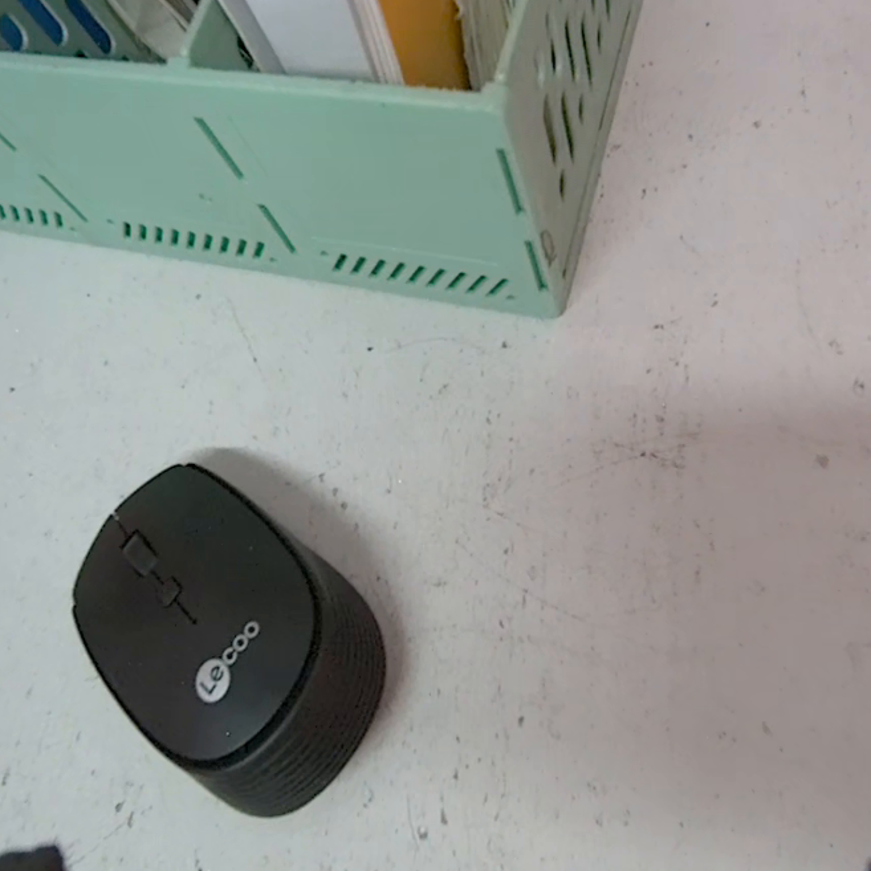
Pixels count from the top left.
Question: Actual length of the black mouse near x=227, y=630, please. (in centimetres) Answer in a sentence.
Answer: The overall length of the black mouse near x=227, y=630 works out to 9.1 centimeters.

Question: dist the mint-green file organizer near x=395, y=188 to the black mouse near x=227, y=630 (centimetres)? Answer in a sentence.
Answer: The straight-line distance between the mint-green file organizer near x=395, y=188 and the black mouse near x=227, y=630 is 11.1 centimeters.

